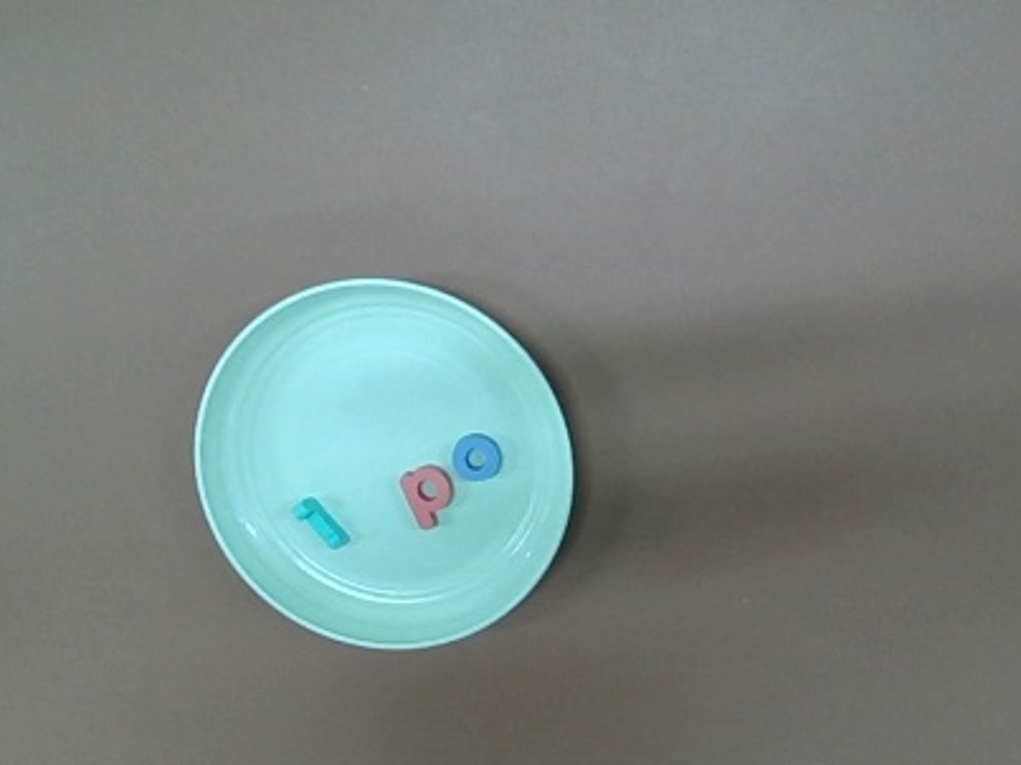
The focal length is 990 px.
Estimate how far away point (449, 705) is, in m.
0.560
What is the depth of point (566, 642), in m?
0.544
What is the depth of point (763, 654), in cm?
53.5
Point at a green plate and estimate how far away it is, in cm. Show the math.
Position in the image: (350, 388)
Opposite edges: (196, 463), (571, 463)
Size in the image = 571 − 196 = 375 px
True size ≈ 19.8 cm
Distance from the camera = focal length × true size / size in the image = 990 × 19.8 / 375 = 52.3 cm
